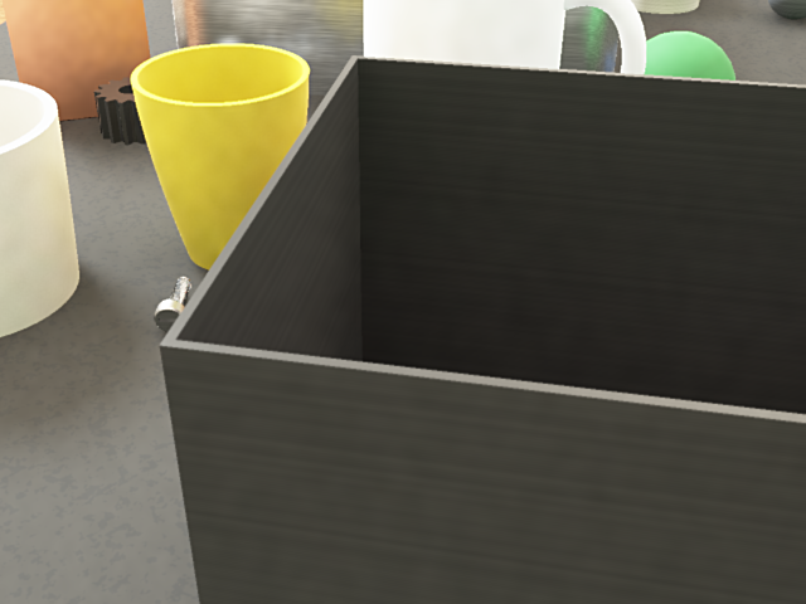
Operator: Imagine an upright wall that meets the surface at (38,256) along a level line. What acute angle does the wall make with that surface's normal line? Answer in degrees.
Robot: 86
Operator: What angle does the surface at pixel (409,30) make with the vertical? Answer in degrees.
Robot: 0
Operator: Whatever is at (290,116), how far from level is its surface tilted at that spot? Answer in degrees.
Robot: 85
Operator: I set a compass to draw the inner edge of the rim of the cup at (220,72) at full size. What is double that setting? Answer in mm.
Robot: 62
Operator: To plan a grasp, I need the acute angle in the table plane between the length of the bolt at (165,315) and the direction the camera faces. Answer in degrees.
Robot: 1
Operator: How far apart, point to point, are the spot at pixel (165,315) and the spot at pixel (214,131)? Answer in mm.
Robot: 69
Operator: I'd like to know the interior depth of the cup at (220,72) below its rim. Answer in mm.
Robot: 70
